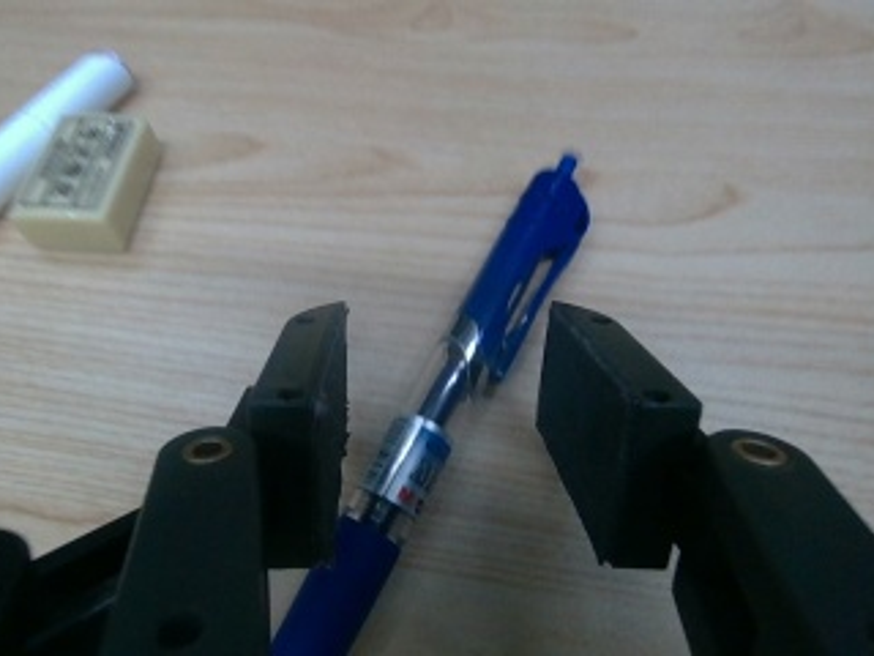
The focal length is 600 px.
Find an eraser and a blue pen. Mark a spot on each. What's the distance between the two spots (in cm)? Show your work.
Eraser: at (88, 181), depth ≈ 13.1 cm
Blue pen: at (465, 362), depth ≈ 11.3 cm
Difference across the image ≈ 9.0 cm
Depth difference = 13.1 - 11.3 = 1.8 cm
Distance = √(difference across the image² + depth difference²) = √(9.0² + 1.8²) = 9.2 cm
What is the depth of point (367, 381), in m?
0.119
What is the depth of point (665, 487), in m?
0.071
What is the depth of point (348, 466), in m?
0.111
